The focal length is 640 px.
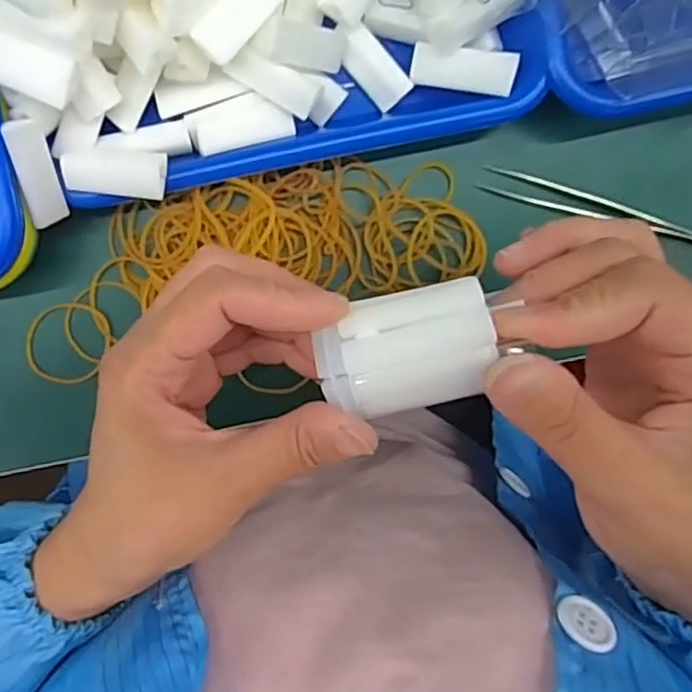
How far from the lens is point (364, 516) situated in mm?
305

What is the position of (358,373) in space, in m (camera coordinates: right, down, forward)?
(0.001, 0.008, 0.202)

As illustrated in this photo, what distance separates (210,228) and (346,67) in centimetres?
10.1

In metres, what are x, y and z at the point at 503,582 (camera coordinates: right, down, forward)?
(0.057, 0.090, 0.269)

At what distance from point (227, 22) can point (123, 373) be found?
159mm

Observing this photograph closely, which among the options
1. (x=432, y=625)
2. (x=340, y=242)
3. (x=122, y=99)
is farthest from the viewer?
(x=340, y=242)

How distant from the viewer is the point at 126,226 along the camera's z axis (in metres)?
0.306

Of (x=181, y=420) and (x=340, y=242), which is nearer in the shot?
(x=181, y=420)

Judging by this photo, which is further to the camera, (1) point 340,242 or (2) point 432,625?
(1) point 340,242

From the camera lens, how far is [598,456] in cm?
20.2

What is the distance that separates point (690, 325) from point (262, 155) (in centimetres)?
18.3

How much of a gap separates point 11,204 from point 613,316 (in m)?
0.233

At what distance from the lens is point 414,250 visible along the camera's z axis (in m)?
0.318

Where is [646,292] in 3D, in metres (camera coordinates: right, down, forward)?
(0.079, -0.016, 0.191)

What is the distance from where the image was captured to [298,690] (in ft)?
0.729

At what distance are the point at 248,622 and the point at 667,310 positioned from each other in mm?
172

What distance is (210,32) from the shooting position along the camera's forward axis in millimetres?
256

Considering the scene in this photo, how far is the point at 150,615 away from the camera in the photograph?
0.773ft

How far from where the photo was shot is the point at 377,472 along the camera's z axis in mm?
350

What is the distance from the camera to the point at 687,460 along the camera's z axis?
0.212 metres

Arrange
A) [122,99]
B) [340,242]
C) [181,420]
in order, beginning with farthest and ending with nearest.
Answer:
[340,242], [122,99], [181,420]

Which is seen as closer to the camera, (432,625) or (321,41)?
(432,625)

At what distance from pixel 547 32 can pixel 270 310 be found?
0.638ft
